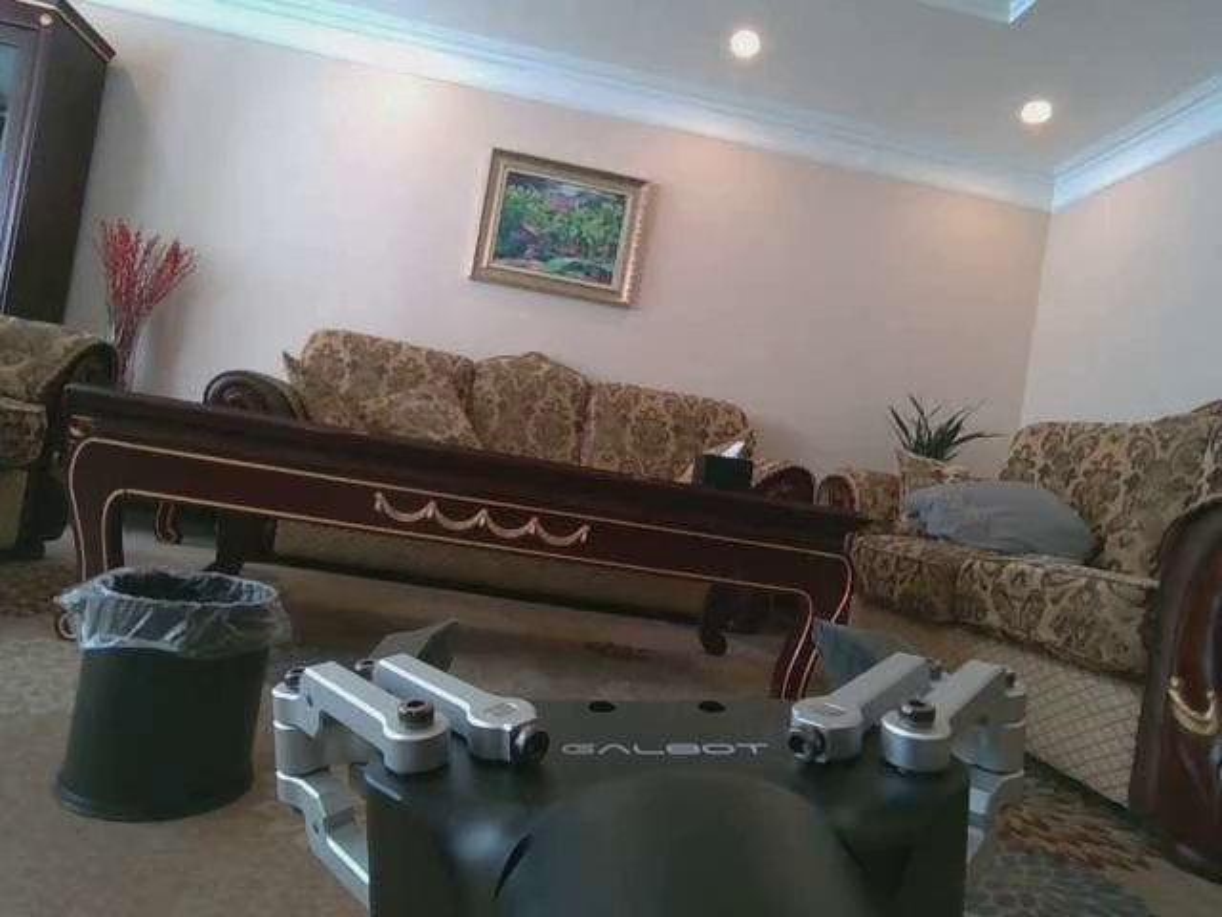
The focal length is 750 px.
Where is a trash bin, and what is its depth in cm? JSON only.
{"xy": [176, 644], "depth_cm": 88.2}
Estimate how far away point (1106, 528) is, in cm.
218.9
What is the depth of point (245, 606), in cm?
94.0
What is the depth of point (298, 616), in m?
1.984
